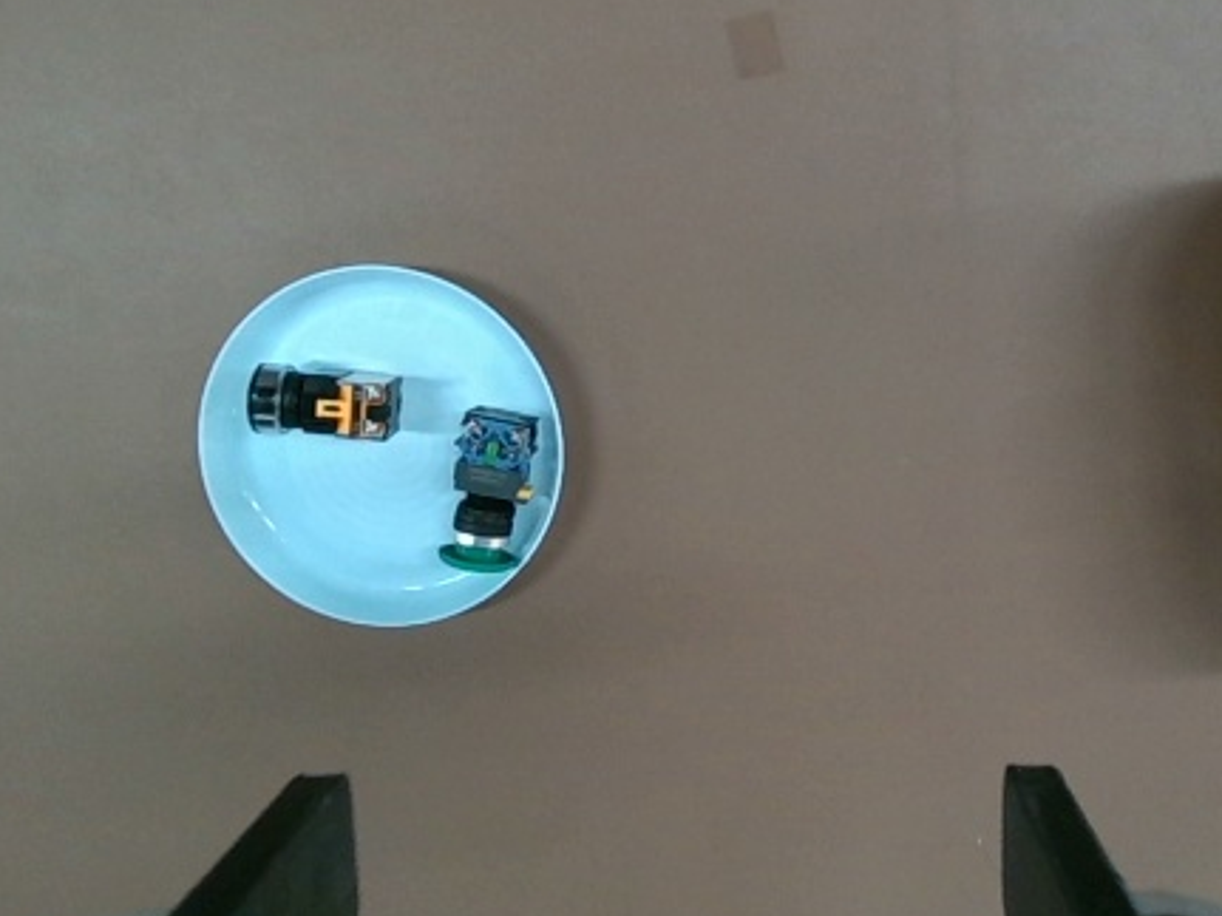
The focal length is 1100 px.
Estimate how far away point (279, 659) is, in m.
0.585
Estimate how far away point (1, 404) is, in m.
0.571
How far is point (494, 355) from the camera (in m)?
0.559
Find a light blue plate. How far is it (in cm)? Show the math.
Location: (338, 520)
Edges: (199, 446), (559, 446)
Size in pixels = 559 - 199 = 360 px
Actual size ≈ 18.4 cm
Distance from the camera = focal length · actual size / size in pixels = 1100 · 18.4 / 360 = 56.2 cm
